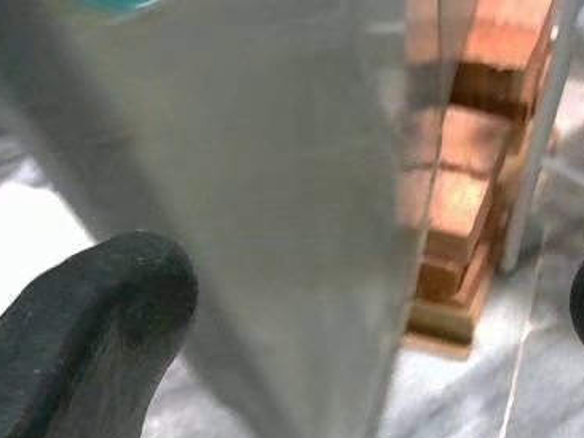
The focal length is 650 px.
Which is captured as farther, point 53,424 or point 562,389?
point 562,389

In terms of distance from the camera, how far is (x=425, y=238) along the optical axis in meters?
0.754

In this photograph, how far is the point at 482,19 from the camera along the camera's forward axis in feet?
2.974

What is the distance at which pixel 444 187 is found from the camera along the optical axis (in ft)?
2.471

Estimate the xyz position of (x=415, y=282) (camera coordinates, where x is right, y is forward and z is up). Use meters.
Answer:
(0.157, 0.815, -0.082)

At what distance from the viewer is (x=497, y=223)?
33.62 inches

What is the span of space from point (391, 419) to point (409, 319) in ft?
0.429

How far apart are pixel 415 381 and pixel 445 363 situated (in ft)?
0.150

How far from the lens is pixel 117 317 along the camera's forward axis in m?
0.077

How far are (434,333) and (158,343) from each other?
79.3 centimetres

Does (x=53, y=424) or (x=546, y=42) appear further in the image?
(x=546, y=42)

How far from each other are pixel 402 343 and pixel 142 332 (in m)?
0.803

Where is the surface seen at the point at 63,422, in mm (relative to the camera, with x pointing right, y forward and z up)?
(-21, 63, -19)

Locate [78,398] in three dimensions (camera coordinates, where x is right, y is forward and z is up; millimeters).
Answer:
(-21, 66, -18)

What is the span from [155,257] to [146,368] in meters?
0.015

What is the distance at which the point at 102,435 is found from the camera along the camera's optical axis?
0.240ft

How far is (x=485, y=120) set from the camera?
31.53 inches

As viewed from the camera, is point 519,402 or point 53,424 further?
point 519,402

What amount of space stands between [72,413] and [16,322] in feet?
0.040

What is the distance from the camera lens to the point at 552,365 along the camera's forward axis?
792mm

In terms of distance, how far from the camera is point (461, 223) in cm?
72.0
